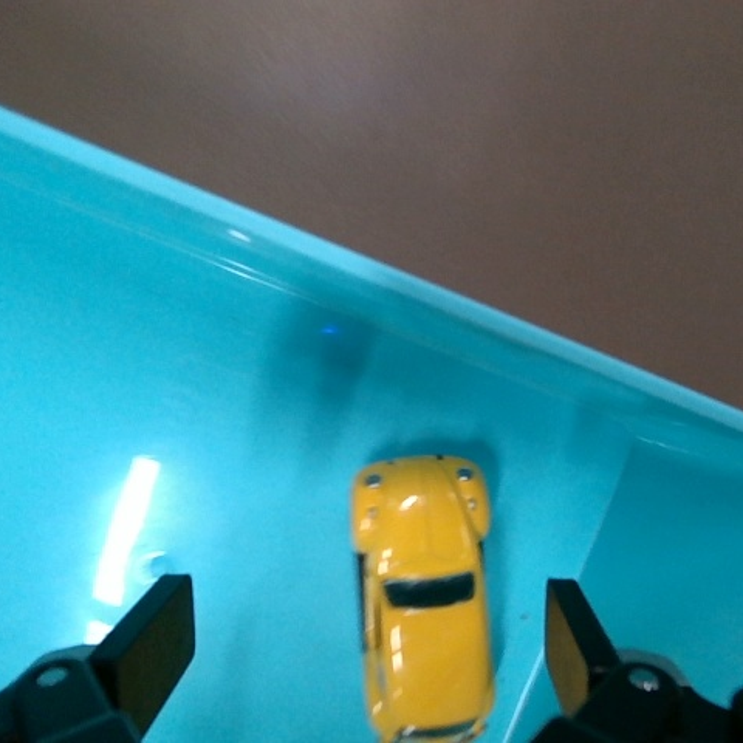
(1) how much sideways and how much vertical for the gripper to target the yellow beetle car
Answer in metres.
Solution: Right by 0.014 m, down by 0.019 m.
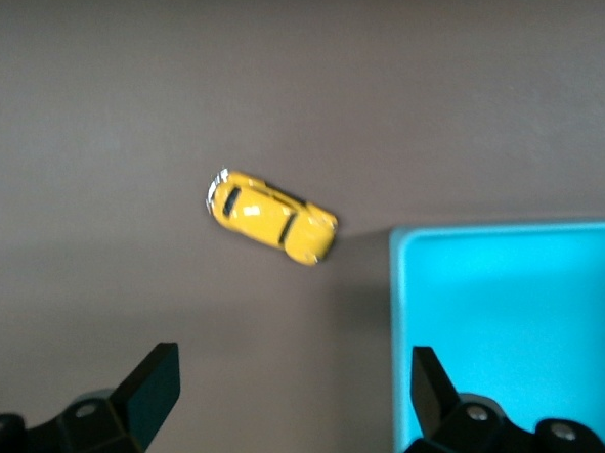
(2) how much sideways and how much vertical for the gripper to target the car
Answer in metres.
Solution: Left by 0.030 m, up by 0.034 m.
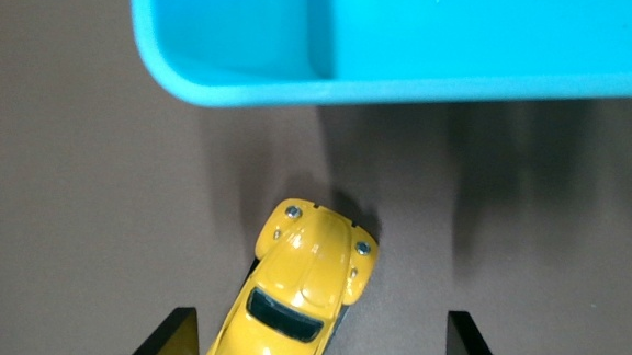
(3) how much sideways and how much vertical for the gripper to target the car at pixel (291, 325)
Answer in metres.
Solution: Left by 0.013 m, down by 0.001 m.
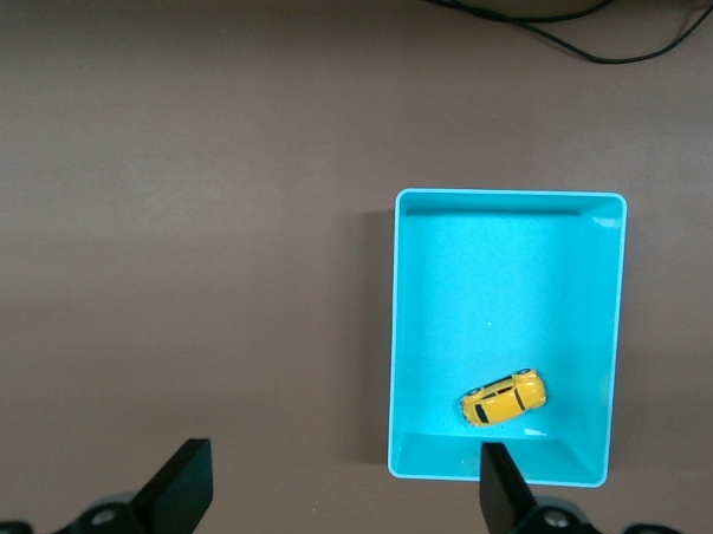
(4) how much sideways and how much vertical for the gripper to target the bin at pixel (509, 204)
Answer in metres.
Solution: Right by 0.168 m, up by 0.111 m.
